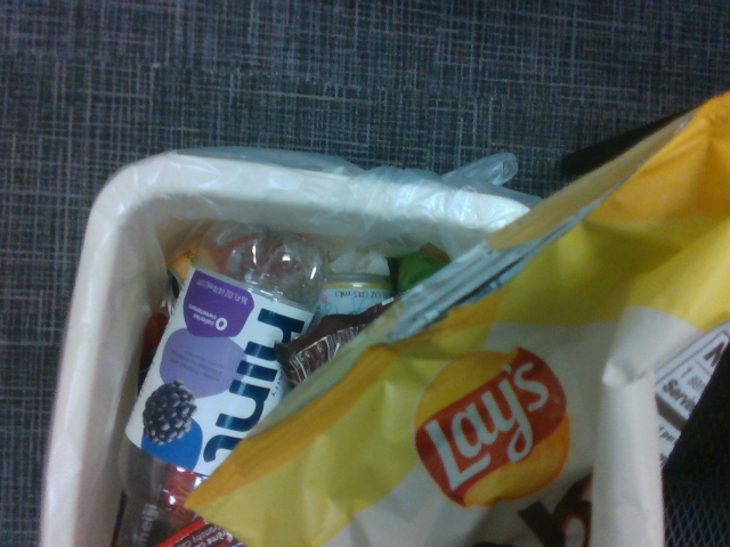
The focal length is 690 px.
Input: Tell me how far it is between the point at (31, 209) and the point at (90, 259). Answer in cm.
Output: approximately 40.7 cm
Input: Estimate the camera's range to the point at (217, 339). Answer in cm.
Output: approximately 34.2 cm
Input: Determine the distance from the point at (299, 33) to the point at (15, 321). Answer in cm.
Output: approximately 38.9 cm
Input: What's the distance to the point at (67, 441) from the camera position? Answer in cm.
Output: approximately 30.4 cm
Input: Give the depth of the point at (299, 33) relative to the camera. Answer in cm.
Output: approximately 68.5 cm
Input: Which one is closer up, the point at (90, 259) or the point at (227, 65)?
Output: the point at (90, 259)
Input: Where along the depth axis is the point at (15, 321), counting from the camera? Answer in cm.
Output: approximately 66.1 cm
Input: Estimate depth: the point at (31, 209). Answer in cm.
Output: approximately 65.5 cm
